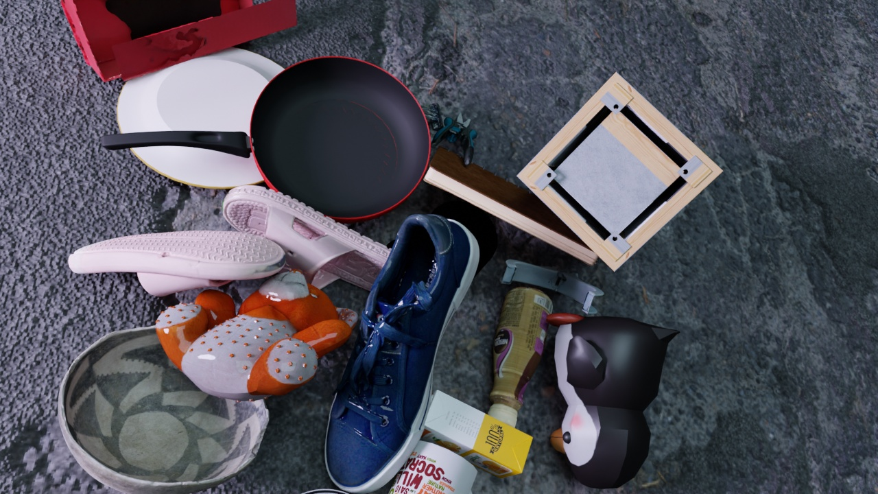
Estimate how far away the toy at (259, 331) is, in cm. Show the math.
Opposite edges: (170, 359), (356, 314)
Actual size across the view ≈ 18.8 cm
Size in the image = √((356 - 170)² + (359 - 314)²) = 191 px
Focal length ≈ 630 px
Depth = focal length × actual size / size in the image = 630 × 18.8 / 191 = 62.0 cm
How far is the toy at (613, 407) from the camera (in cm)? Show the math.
Opposite edges: (613, 317), (613, 488)
Actual size across the view ≈ 19.1 cm
Size in the image = 488 - 317 = 171 px
Depth = focal length × actual size / size in the image = 630 × 19.1 / 171 = 70.4 cm
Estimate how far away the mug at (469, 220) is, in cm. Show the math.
Opposite edges: (446, 200), (490, 259)
Actual size across the view ≈ 8.7 cm
Size in the image = √((490 - 446)² + (259 - 200)²) = 74 px
Depth = focal length × actual size / size in the image = 630 × 8.7 / 74 = 74.1 cm
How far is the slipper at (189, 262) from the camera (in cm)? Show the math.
Opposite edges: (70, 269), (285, 253)
Actual size across the view ≈ 21.6 cm
Size in the image = √((285 - 70)² + (269 - 253)²) = 216 px
Depth = focal length × actual size / size in the image = 630 × 21.6 / 216 = 63.0 cm
